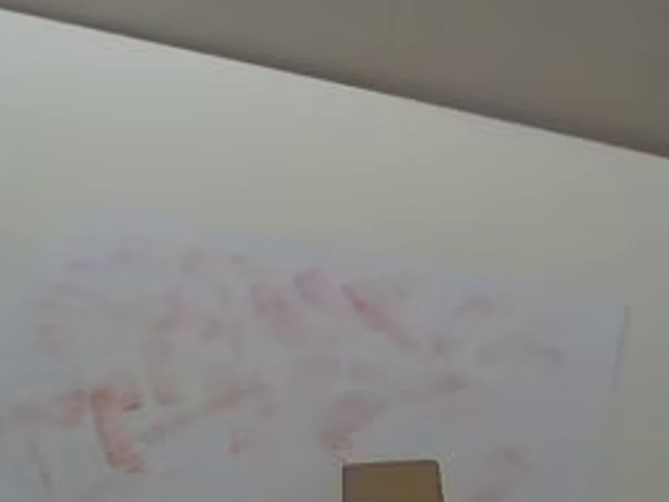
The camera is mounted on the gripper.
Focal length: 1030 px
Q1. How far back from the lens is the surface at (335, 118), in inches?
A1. 19.5 inches

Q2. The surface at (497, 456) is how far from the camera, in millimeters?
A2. 286 millimeters

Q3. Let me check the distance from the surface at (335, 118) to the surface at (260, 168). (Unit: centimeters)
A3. 6.8 centimeters

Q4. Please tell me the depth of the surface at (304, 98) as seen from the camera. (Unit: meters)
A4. 0.519 meters

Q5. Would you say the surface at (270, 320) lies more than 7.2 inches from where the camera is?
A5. yes

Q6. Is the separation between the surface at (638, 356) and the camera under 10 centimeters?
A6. no

